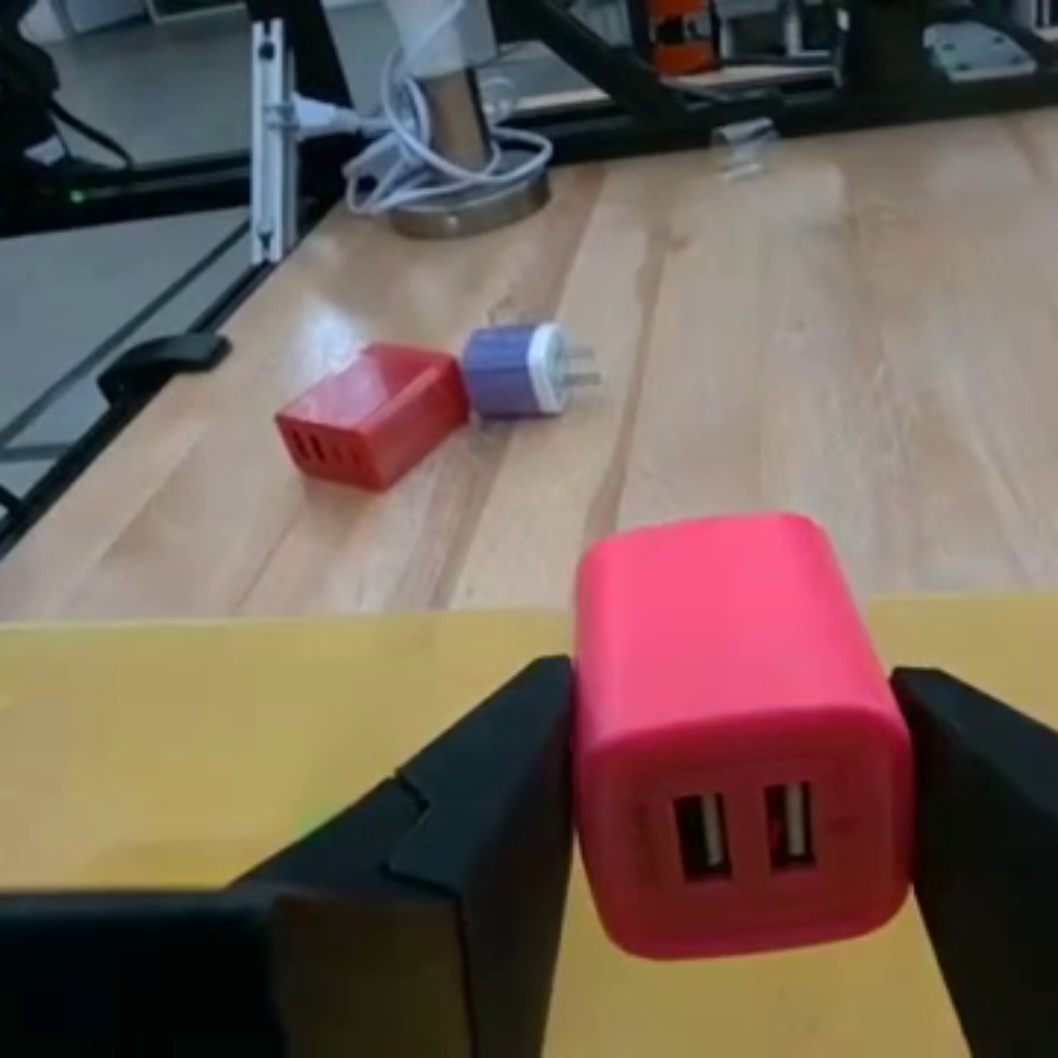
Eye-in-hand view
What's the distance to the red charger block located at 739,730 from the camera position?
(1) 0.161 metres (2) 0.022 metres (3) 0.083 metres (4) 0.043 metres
(3) 0.083 metres
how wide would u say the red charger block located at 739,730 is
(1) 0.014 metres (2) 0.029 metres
(2) 0.029 metres
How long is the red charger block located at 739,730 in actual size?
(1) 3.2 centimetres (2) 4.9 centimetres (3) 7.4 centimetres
(2) 4.9 centimetres
